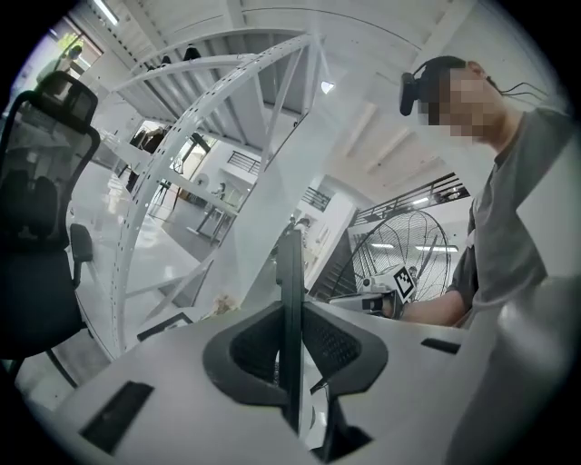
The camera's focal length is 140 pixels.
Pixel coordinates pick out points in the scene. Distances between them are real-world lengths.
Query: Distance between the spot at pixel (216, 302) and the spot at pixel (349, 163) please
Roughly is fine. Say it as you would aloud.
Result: six hundred seven centimetres
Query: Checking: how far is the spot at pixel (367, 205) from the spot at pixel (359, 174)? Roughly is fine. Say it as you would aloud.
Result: one hundred thirty centimetres
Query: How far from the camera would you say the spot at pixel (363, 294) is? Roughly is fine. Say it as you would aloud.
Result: twenty-four centimetres
